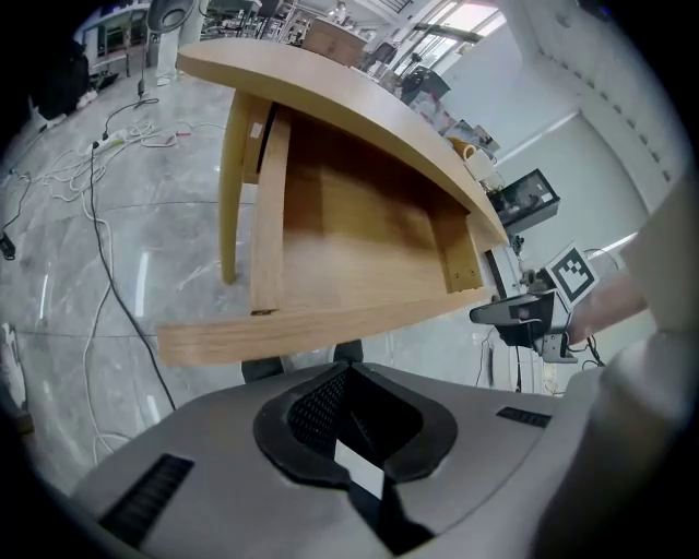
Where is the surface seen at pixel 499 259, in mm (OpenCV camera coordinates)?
(2038, -240, 1821)

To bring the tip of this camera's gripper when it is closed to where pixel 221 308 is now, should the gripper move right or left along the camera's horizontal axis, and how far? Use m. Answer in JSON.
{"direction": "left", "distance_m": 0.366}

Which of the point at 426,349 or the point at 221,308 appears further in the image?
the point at 426,349

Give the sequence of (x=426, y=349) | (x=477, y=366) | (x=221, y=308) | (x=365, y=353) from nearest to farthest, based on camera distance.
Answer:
(x=221, y=308)
(x=365, y=353)
(x=426, y=349)
(x=477, y=366)

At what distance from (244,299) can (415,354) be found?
0.728m

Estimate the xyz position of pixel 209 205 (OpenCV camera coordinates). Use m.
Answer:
(-0.491, -0.242, 0.424)

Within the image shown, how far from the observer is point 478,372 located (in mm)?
950

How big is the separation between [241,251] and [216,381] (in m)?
0.374

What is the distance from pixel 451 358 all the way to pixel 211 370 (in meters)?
1.115

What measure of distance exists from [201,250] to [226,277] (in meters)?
0.139

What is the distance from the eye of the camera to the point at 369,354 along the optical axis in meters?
0.577

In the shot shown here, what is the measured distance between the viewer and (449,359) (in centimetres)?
81.7

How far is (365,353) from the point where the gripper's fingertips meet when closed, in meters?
0.515

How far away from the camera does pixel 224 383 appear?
1.036ft

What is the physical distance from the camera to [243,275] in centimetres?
41.9

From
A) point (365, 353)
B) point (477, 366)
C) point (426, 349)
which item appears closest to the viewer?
point (365, 353)

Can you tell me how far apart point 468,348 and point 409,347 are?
64.2cm

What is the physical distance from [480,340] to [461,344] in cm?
36.0

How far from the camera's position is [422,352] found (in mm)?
723

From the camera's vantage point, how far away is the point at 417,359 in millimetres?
693

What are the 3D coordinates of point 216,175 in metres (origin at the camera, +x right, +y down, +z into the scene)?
(-0.546, -0.407, 0.478)

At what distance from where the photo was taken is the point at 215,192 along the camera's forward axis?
453 mm

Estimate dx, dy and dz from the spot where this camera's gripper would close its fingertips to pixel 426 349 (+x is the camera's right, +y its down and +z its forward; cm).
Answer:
(36.1, 31.7, 63.3)

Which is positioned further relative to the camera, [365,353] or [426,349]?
[426,349]

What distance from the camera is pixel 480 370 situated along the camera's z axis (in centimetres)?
96.8
